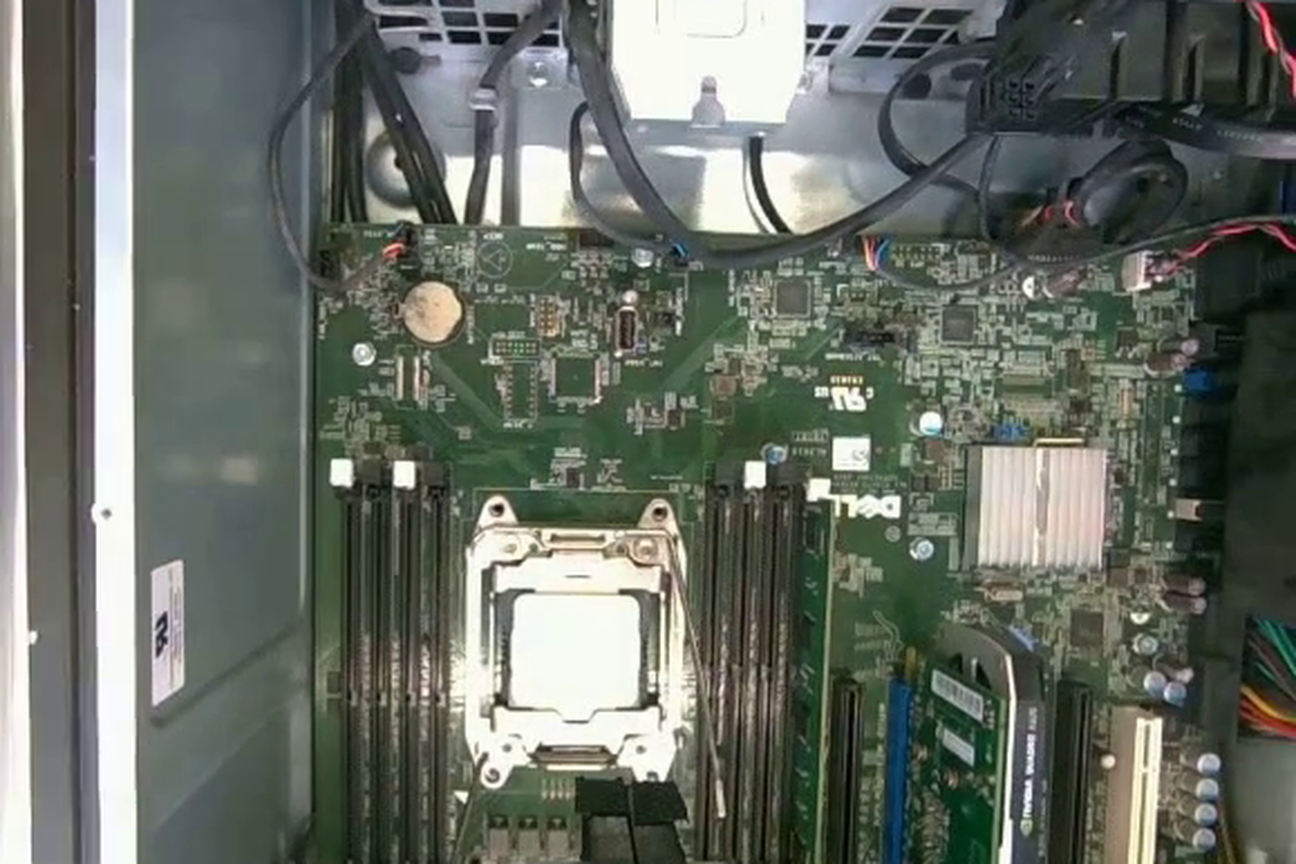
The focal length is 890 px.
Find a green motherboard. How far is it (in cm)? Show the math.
Position in the image: (795, 444)
Edges: (315, 591), (1185, 617)
Size in the image = sqrt((1185 - 315)^2 + (617 - 591)^2) = 870 px
True size ≈ 31.1 cm
Depth = focal length * true size / size in the image = 890 * 31.1 / 870 = 31.8 cm
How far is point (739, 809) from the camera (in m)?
0.316
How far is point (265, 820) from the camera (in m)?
0.278
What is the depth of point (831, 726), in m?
0.317
